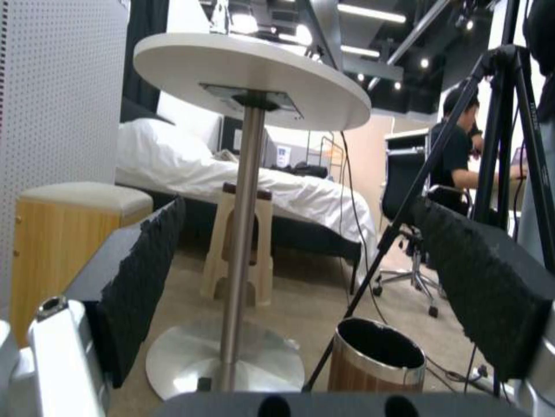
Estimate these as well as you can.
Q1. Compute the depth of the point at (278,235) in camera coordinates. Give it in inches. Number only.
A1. 80.8

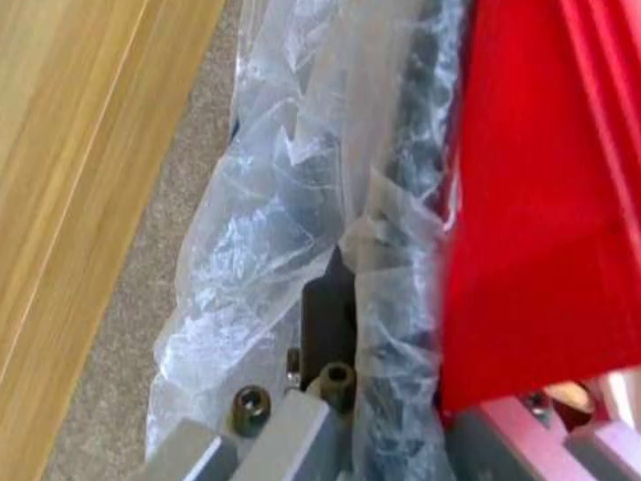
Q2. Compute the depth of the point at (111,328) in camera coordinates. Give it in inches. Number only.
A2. 15.8

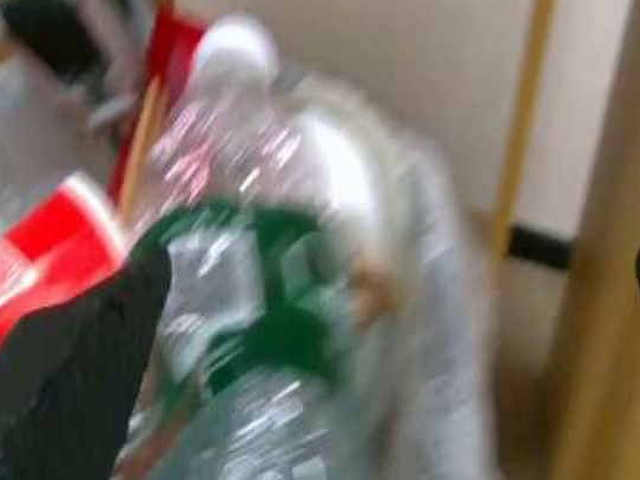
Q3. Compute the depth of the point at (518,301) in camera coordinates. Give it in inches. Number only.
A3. 31.2

